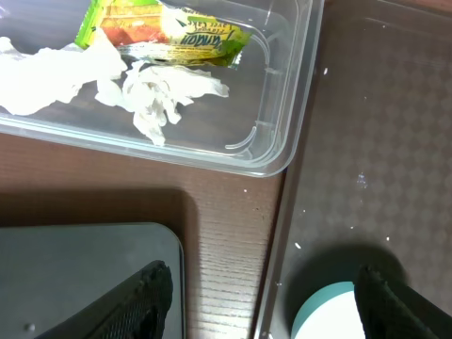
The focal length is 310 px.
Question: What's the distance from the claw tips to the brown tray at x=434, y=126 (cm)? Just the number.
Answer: 26.1

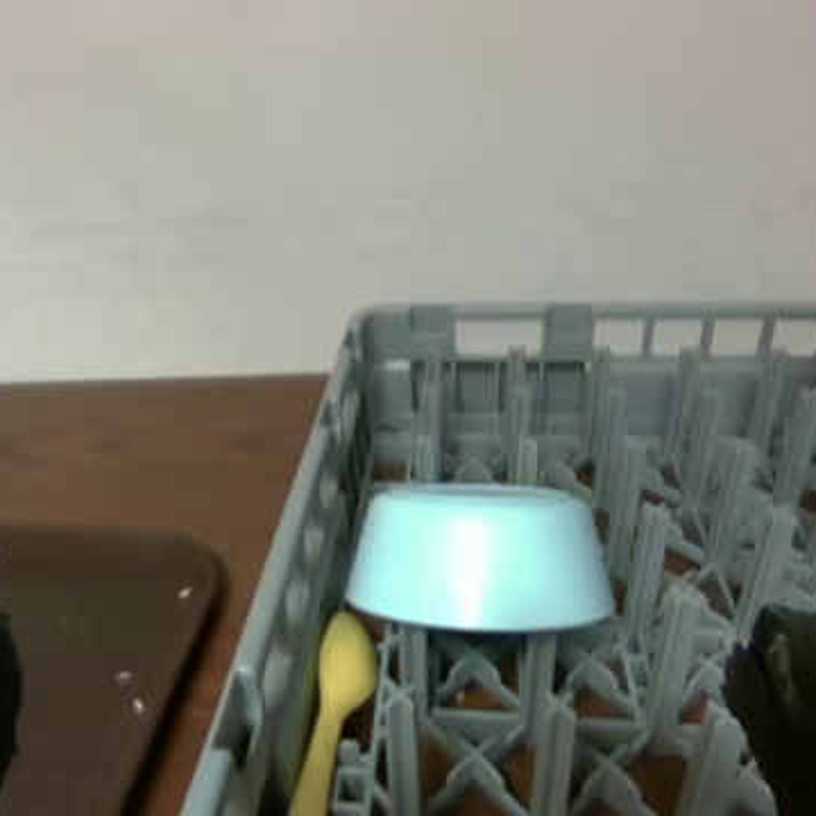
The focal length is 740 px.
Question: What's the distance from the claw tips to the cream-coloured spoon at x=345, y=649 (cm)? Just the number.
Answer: 25.2

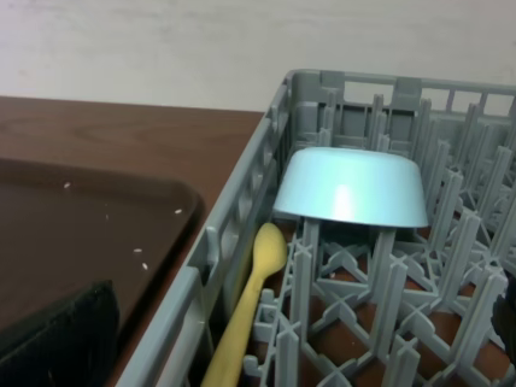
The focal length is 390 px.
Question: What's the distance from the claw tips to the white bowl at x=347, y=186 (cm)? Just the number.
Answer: 16.4

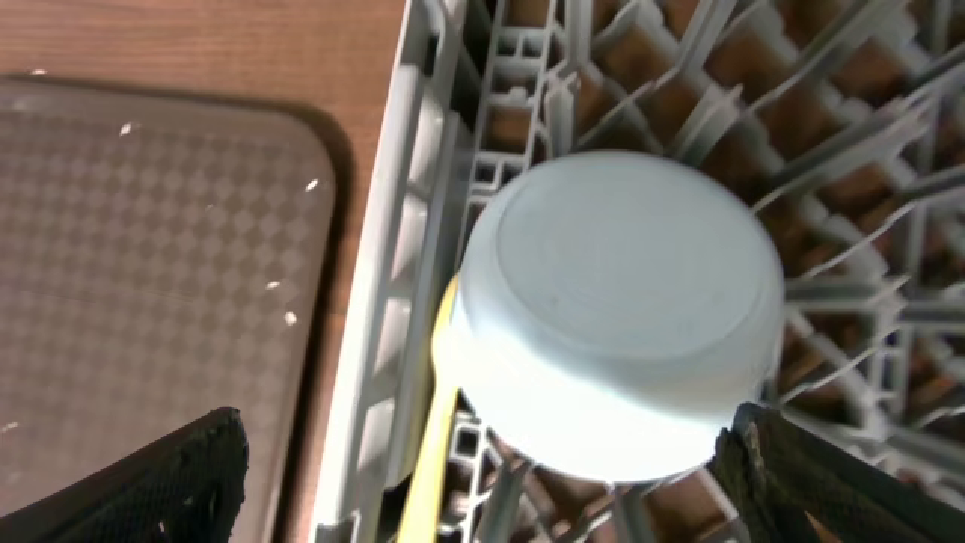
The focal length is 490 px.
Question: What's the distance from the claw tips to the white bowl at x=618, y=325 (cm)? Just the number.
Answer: 5.9

